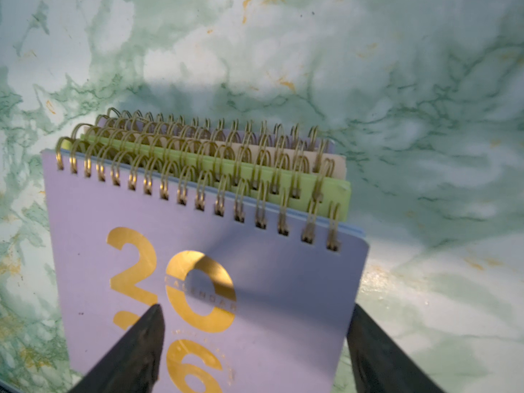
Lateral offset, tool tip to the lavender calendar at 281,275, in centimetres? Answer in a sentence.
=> For the fingers to line up with the lavender calendar at 281,275, the hand should shift 1 centimetre right.
